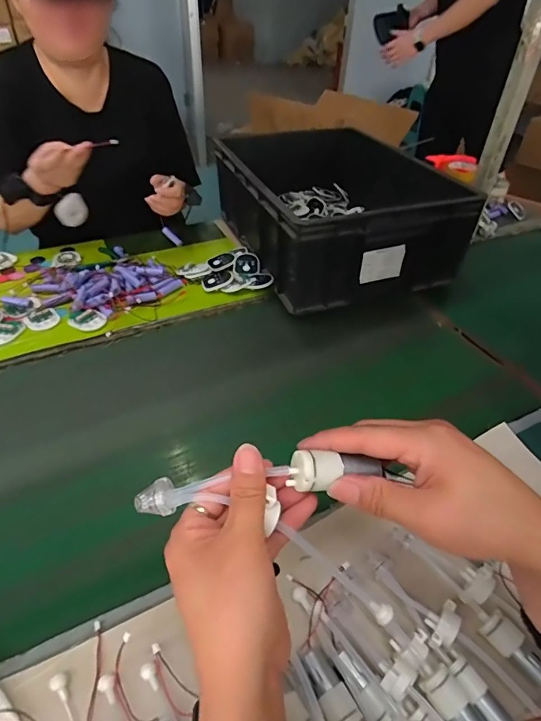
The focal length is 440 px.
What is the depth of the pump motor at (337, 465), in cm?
29.0
